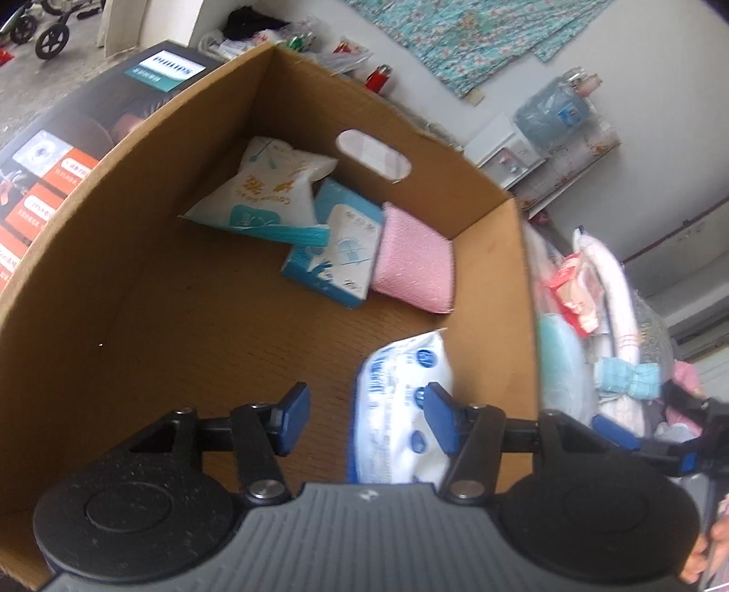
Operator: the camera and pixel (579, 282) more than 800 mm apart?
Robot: no
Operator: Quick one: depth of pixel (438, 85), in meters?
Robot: 1.425 m
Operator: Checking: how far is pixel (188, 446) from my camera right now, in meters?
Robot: 0.072 m
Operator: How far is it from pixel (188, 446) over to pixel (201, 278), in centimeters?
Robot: 18.4 cm
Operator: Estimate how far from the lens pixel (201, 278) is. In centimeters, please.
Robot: 22.9 cm
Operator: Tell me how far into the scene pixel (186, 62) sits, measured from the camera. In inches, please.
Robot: 14.5 in
